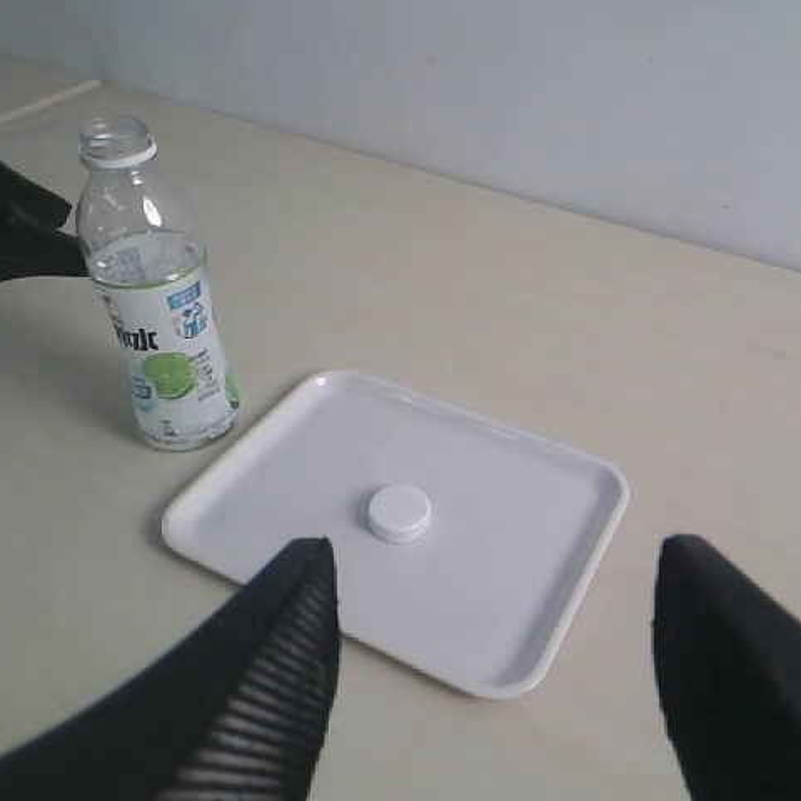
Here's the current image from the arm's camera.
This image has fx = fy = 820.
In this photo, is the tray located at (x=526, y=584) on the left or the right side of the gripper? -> Right
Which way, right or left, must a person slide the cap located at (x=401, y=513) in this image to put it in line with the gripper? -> Right
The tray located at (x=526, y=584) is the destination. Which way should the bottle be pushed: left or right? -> Right
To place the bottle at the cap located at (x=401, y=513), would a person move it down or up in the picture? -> Down
